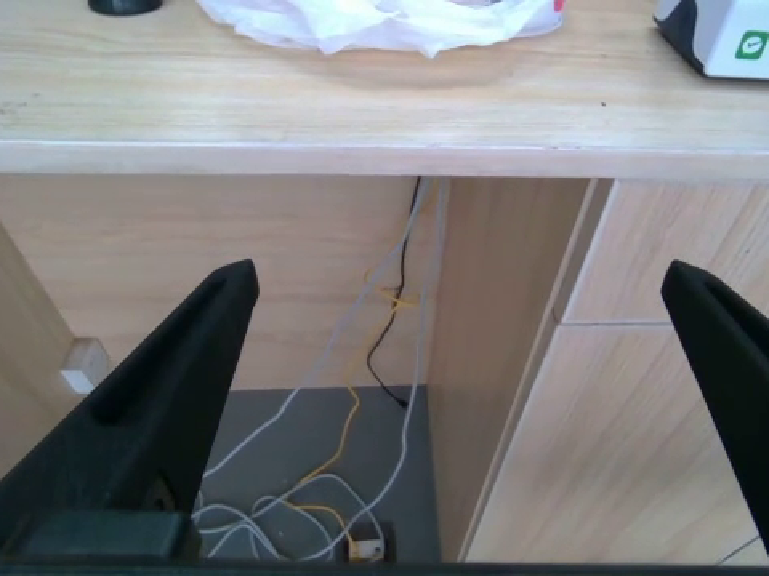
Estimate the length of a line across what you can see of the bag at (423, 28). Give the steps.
Actual span ~ 21.6 cm
Endpoints: (234, 28), (553, 28)
Span in the image = 553 - 234 = 319 px
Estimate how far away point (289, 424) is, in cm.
117.6
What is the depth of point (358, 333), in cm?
110.2
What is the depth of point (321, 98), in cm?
30.8
